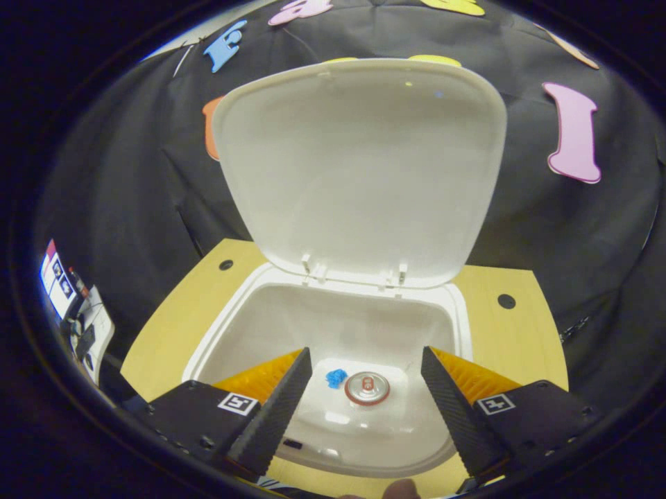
How far does the surface at (469, 183) lie from the point of view of this shot? Reply in plain English.
Answer:
That's 10.6 centimetres.
How far does the camera sit from the surface at (356, 152)? Reply in plain English.
Answer:
Close to 11.7 centimetres.
Work out how far the surface at (281, 167) is from the camera's viewpoint. Reply in plain English.
Answer:
Somewhere near 13.7 centimetres.
How far is the surface at (226, 326) from where the picture was taken? Reply in plain English.
Answer:
16.1 centimetres or so.
